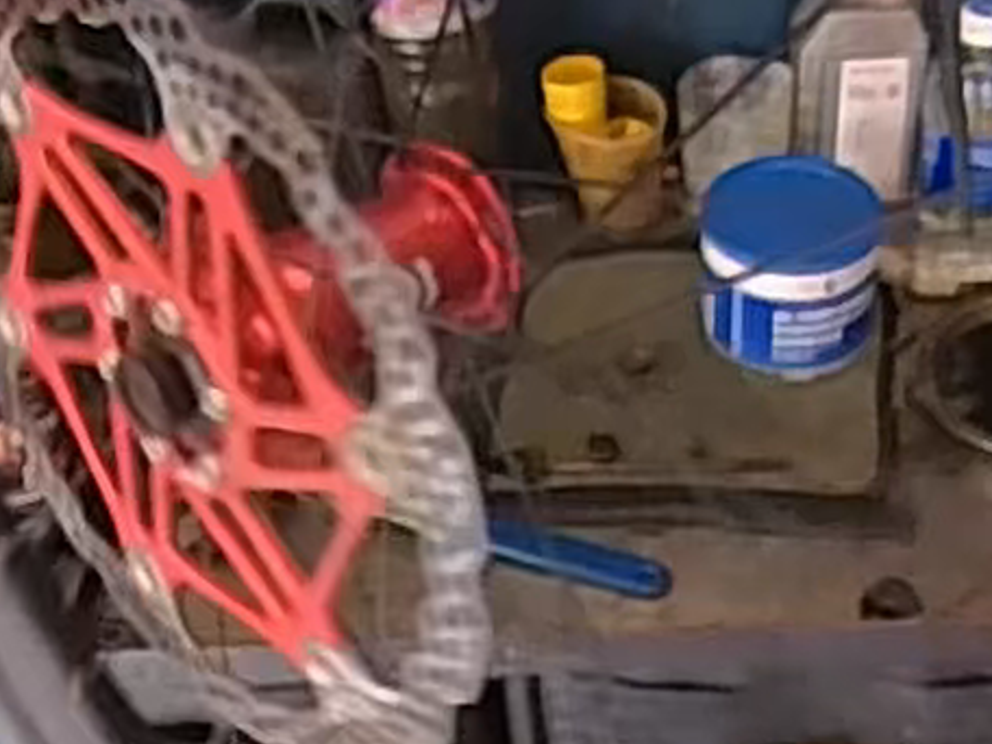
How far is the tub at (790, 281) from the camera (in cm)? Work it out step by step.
Edges: (790, 155), (790, 381)
Physical size ≈ 13.3 cm
Size in pixels = 381 − 155 = 226 px
Focal length ≈ 1740 px
Distance from the camera = focal length × physical size ÷ size in pixels = 1740 × 13.3 ÷ 226 = 102.4 cm
